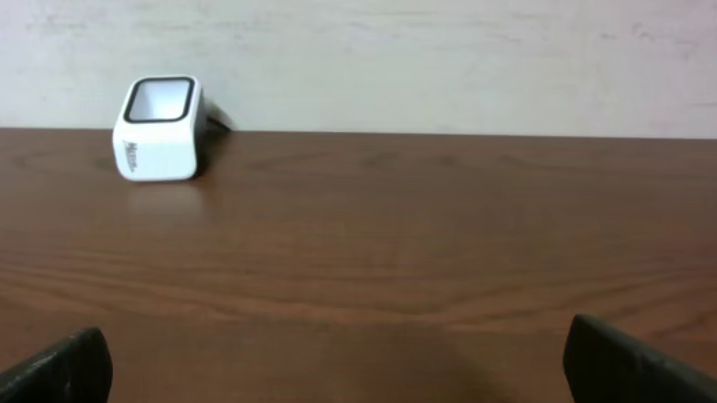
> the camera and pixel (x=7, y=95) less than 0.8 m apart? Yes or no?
Yes.
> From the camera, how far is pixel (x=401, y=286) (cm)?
~35.1 cm.
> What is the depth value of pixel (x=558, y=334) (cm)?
~31.4 cm.
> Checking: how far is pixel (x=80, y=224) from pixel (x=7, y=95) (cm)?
~33.0 cm.
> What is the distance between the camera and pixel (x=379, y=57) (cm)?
~55.3 cm.
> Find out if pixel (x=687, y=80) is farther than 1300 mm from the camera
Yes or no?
No.
